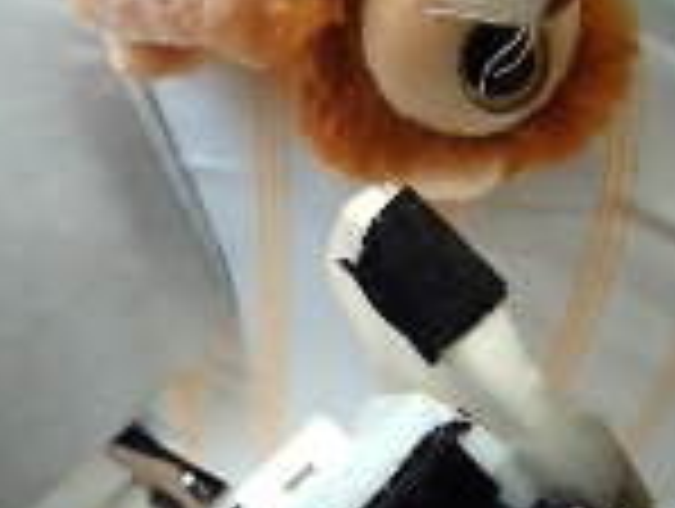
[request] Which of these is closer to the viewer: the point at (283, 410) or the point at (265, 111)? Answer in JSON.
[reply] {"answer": "point at (265, 111)"}
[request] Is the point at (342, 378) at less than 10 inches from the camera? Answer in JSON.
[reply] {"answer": true}
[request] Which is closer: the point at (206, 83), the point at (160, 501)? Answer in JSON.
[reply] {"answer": "point at (206, 83)"}
